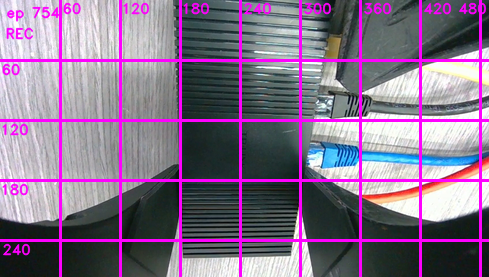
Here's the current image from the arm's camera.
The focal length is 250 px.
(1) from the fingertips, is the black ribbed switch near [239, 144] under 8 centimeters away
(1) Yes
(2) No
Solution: (1)
